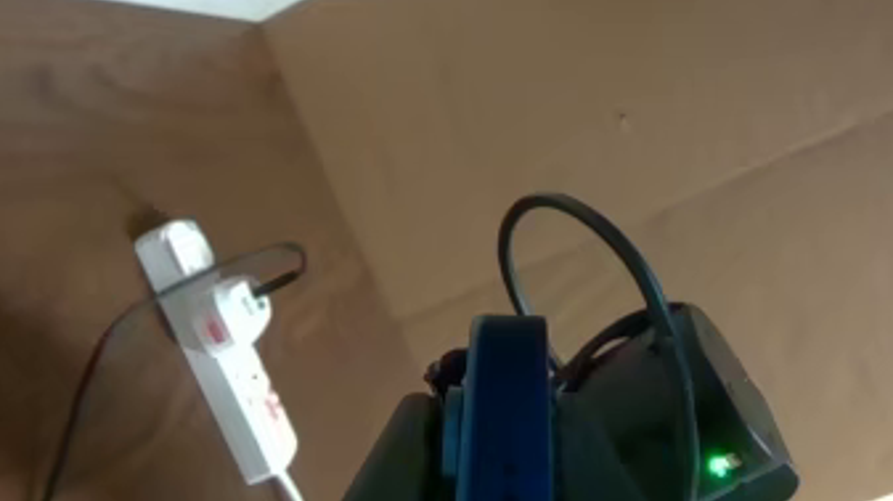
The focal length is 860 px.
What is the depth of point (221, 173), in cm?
82.2
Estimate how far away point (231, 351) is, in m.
0.659
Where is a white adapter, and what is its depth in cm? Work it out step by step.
Location: (213, 308)
Edge pixels: (173, 221), (290, 456)
Size in the image = √((290 - 173)² + (456 - 221)²) = 263 px
Actual size ≈ 20.4 cm
Distance from the camera = focal length × actual size / size in the image = 860 × 20.4 / 263 = 66.7 cm
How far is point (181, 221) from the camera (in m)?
0.672
